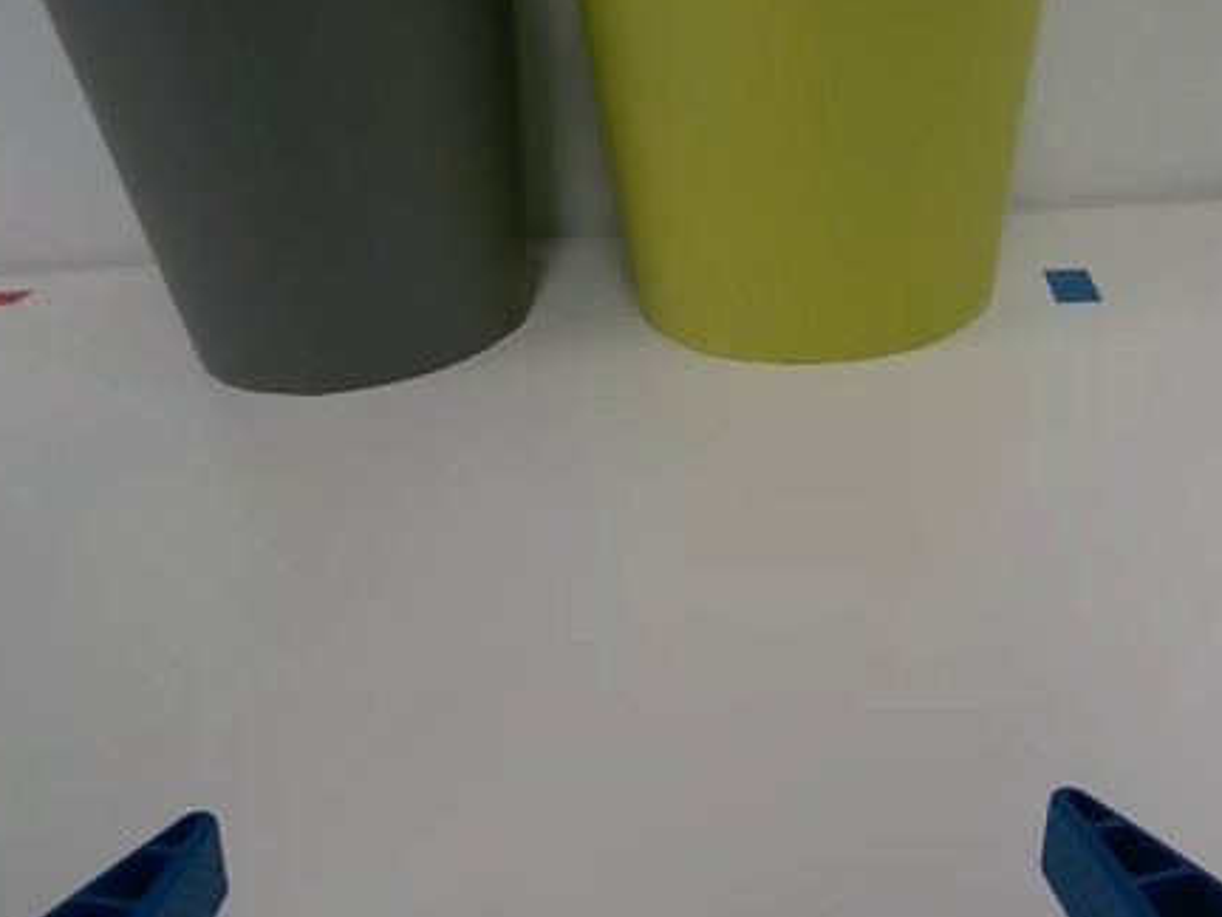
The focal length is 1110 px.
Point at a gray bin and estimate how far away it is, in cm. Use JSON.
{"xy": [292, 15], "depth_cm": 37.6}
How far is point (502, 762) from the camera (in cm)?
27.5
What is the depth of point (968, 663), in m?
0.289
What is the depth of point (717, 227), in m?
0.422
